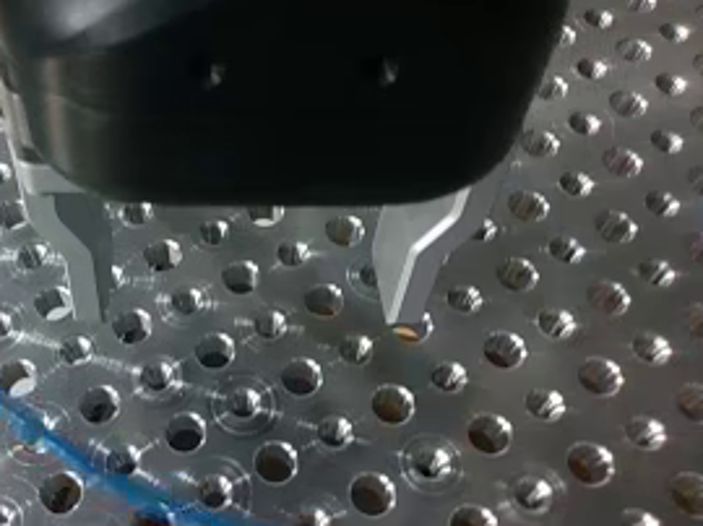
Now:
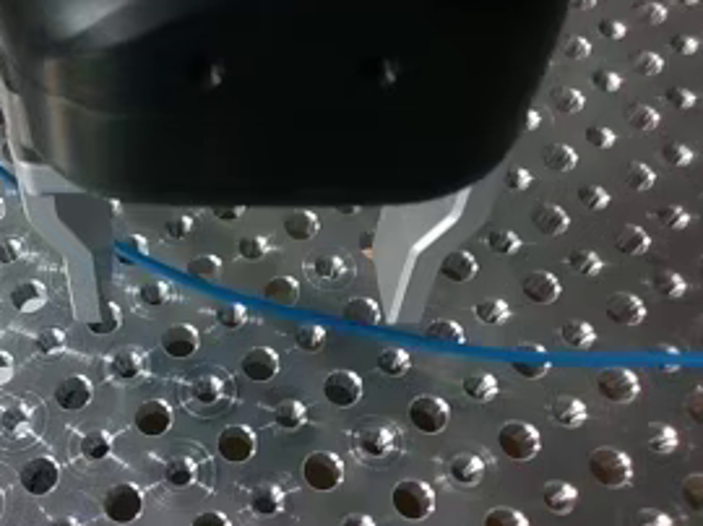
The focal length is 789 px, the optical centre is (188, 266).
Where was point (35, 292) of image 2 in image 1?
[60, 300]
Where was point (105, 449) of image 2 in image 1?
[132, 466]
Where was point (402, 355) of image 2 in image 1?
[457, 369]
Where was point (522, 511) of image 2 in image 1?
out of view
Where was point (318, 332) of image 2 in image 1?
[365, 344]
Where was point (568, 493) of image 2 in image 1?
[648, 523]
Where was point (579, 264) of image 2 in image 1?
[649, 274]
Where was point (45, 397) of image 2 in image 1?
[68, 409]
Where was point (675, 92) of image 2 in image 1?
out of view
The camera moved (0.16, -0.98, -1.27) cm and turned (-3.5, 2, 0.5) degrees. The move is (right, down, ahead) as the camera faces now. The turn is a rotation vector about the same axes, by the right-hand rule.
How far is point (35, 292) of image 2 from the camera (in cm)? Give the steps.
Match in image 1: (60, 300)
Lens distortion: small
With the camera's turn undone = (60, 300) rotated by (3.5, -2, -0.5) degrees = (32, 253)
Parallax in y = 253 − 292 = -39 px
Pixels from centre = 253 − 266 = -13 px
Depth = (focal length × move down − pixels from centre × move ahead) / parallax = (789 × (-0.98) − (-13) × (-1.27)) / (-39) = (-773.22 − 16.51) / (-39) = -789.73 / (-39) = 20.2 cm
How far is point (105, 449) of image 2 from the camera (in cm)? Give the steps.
Match in image 1: (132, 466)
Lens distortion: small
With the camera's turn undone = (132, 466) rotated by (3.5, -2, -0.5) degrees = (107, 417)
Parallax in y = 417 − 449 = -32 px
Pixels from centre = 417 − 266 = 151 px
Depth = (focal length × move down − pixels from centre × move ahead) / parallax = (789 × (-0.98) − 151 × (-1.27)) / (-32) = (-773.22 − (-191.77)) / (-32) = -581.45 / (-32) = 18.2 cm
